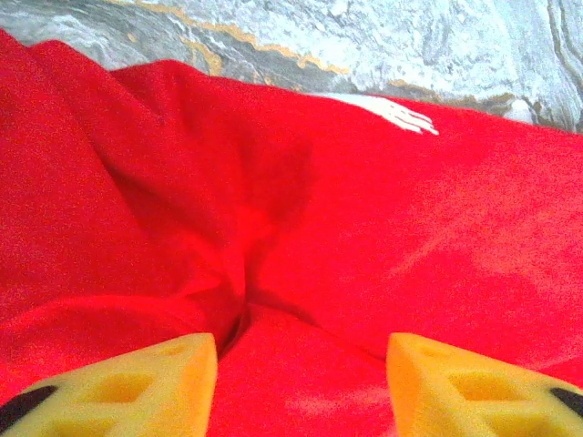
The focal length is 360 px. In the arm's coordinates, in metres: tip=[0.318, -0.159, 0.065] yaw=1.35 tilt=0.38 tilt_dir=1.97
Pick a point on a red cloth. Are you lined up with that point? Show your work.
Red cloth: pixel (178, 200)
Where the gripper would land: (262, 283)
Gap right in the image: about -0.028 m
Gap up in the image: about 0.035 m
Image right, in the arm's axes = (cos(yaw), sin(yaw)) = (cos(1.35), sin(1.35)) = (0.219, 0.976)
Image up, in the arm's axes = (-sin(yaw), cos(yaw)) = (-0.976, 0.219)
Move = gap right * image right + gap up * image up = -0.028 * (0.219, 0.976) + 0.035 * (-0.976, 0.219) = (-0.040, -0.020) m
Goal = tip + move = (0.318, -0.159) + (-0.040, -0.020) = (0.278, -0.179) m
Distance to move = sqrt((-0.040)^2 + (-0.020)^2) = 0.045 m
Lined up (within 0.02 m)? 0.045 >= 0.02, so no
